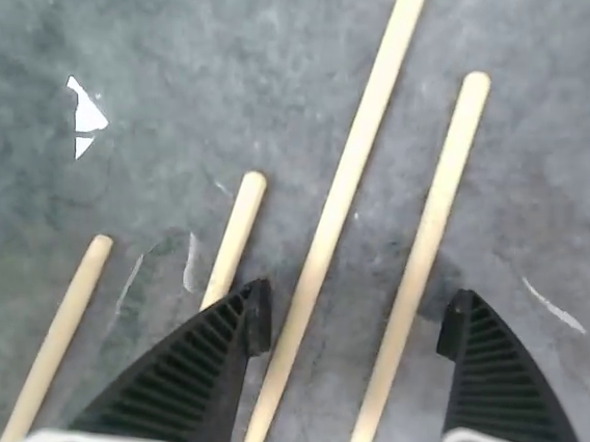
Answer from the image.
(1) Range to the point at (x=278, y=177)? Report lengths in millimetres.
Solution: About 113 millimetres from the camera.
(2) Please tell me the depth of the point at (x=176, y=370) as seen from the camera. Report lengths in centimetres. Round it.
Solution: It's 9 centimetres away.
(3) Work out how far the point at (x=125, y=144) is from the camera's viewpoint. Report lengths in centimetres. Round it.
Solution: Looks like 11 centimetres.
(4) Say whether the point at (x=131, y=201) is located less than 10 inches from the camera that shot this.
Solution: yes
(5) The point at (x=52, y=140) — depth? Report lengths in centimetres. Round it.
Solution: 11 centimetres from the camera.
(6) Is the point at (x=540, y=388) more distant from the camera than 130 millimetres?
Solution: no
